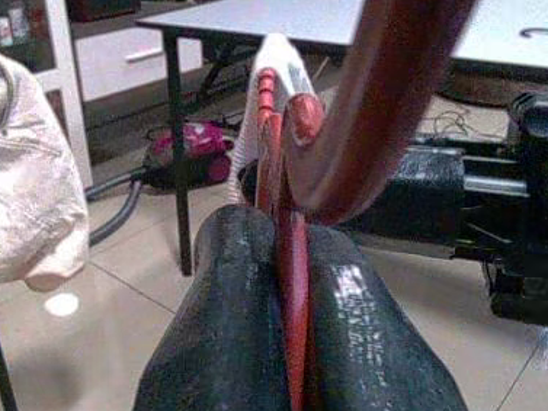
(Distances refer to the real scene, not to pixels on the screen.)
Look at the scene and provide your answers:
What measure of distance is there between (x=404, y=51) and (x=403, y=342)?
0.103ft

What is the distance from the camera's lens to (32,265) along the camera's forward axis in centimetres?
75.6

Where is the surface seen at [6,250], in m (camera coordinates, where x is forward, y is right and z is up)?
(0.714, -0.332, -0.056)

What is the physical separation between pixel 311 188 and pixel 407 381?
0.022 m

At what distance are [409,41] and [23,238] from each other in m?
0.753

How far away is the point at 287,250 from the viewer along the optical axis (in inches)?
3.06

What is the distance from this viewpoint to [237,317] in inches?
2.64

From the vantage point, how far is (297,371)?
0.067 meters

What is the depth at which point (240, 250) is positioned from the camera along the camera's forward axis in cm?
7.8

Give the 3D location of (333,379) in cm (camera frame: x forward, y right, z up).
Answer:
(6.3, 0.6, -1.8)

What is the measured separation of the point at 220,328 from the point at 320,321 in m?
0.012

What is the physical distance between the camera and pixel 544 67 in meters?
0.891

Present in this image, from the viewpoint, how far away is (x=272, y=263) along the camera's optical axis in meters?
0.078

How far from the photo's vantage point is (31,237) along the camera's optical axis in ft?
2.422

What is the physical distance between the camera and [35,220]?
0.743 m

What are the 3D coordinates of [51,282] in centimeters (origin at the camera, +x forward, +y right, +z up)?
(78.0, -29.9, -10.4)
